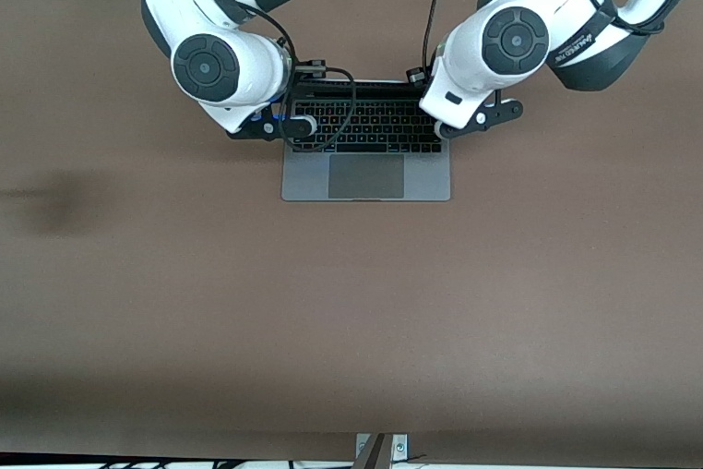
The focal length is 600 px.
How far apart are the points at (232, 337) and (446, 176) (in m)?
0.47
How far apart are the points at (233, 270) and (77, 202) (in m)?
0.32
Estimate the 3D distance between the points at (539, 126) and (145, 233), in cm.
74.9
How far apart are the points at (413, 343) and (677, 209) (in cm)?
53.2
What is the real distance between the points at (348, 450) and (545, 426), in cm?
31.9
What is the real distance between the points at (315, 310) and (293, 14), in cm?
59.3
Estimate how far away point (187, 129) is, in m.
1.14
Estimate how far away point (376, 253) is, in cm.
106.2
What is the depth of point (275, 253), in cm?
106.0
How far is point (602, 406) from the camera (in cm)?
98.0
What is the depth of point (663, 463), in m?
0.96
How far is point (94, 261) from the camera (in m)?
1.06
